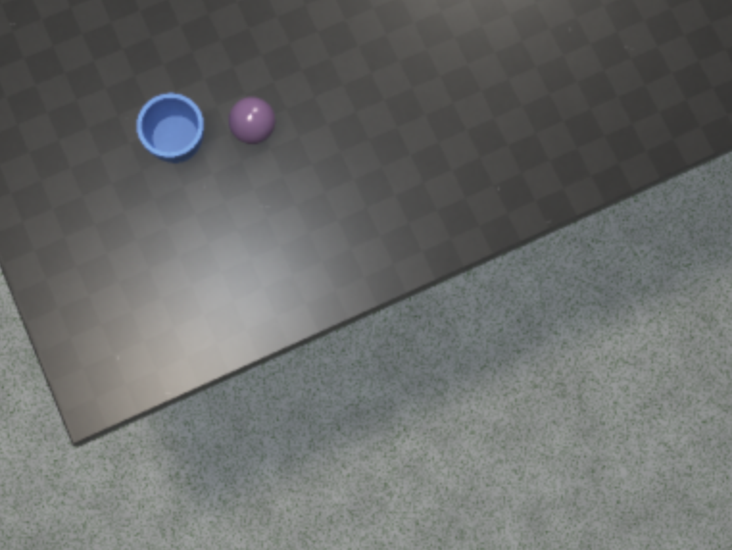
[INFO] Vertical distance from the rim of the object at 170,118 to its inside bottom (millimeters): 37
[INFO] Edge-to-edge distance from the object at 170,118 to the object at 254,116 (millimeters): 21
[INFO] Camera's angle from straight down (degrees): 10
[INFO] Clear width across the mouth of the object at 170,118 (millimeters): 47
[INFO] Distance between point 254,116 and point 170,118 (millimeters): 83
